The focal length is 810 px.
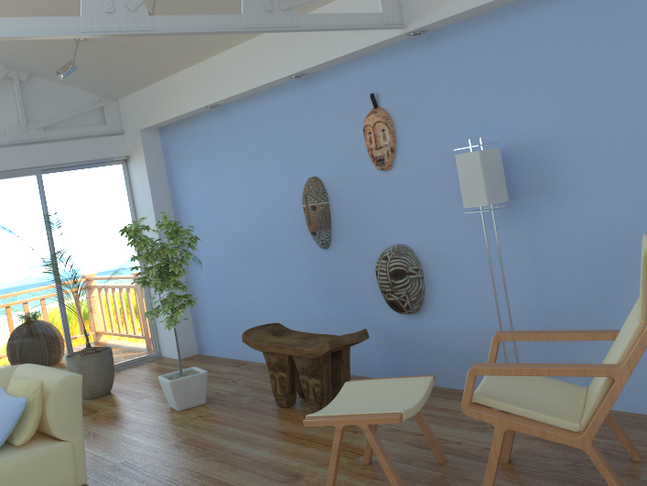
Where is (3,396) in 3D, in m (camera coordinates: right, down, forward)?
(-1.73, 0.83, 4.37)

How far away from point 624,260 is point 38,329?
519 cm

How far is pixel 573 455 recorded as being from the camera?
380 cm

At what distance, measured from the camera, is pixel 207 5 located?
17.7 feet

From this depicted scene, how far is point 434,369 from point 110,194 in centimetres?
393

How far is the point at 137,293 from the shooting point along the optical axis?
7.91 meters

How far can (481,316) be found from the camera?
4907 millimetres

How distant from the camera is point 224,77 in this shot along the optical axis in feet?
20.5

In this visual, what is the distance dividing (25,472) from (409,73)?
313cm

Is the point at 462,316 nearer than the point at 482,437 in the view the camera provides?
No

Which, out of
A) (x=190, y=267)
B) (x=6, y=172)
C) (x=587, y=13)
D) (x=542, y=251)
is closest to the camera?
(x=587, y=13)

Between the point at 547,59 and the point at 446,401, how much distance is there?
6.84ft

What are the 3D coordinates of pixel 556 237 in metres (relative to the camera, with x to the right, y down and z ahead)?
(1.25, -0.03, 4.39)

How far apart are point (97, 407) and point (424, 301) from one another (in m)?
2.76

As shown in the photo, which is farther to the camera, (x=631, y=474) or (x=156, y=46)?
(x=156, y=46)

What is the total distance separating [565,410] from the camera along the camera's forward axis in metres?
3.39

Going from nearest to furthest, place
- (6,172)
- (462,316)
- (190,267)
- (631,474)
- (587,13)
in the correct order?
(631,474) → (587,13) → (462,316) → (6,172) → (190,267)

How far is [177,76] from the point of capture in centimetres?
681

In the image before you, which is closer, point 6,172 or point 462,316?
point 462,316

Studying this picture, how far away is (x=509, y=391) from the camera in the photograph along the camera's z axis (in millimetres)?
3500

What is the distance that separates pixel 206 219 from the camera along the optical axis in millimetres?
7253

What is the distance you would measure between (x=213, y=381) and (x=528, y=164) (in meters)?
3.28

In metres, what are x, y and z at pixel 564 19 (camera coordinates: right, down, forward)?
(1.22, -1.13, 4.11)
